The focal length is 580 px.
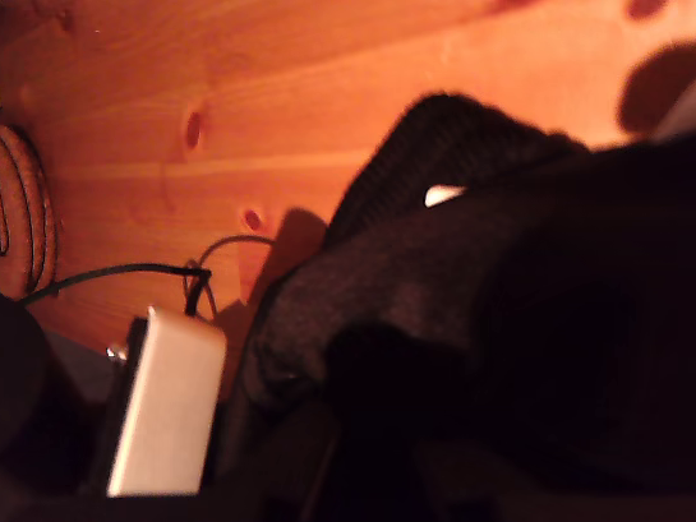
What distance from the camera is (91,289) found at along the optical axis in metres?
0.601

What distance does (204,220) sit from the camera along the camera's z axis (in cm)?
42.4

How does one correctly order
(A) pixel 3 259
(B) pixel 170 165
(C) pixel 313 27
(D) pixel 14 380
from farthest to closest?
(A) pixel 3 259 → (B) pixel 170 165 → (C) pixel 313 27 → (D) pixel 14 380

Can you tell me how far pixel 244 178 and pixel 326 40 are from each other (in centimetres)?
11.1

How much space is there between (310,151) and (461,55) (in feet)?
0.356

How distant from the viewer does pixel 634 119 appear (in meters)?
0.205

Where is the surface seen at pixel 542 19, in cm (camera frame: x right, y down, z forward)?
(7.5, -9.3, 22.2)

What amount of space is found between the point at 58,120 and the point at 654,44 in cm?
56.4

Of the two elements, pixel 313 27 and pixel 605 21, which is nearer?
pixel 605 21

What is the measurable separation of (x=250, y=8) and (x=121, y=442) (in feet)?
0.898

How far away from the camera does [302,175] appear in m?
0.337

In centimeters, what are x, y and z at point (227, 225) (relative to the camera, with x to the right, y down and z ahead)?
(-8.3, -2.5, 40.3)

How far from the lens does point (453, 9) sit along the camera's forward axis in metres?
0.249

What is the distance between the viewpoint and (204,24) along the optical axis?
0.384 m

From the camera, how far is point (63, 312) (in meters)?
0.674

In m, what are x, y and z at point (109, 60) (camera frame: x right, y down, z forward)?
(-0.201, -0.169, 0.493)

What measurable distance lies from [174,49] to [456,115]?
257 millimetres

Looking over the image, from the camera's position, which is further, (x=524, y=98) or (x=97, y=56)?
(x=97, y=56)

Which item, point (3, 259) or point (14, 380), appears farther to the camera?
point (3, 259)

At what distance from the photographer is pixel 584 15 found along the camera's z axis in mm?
211

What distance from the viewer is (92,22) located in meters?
0.505

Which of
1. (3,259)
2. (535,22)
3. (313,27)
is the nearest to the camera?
(535,22)

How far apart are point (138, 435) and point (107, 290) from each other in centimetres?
44.7
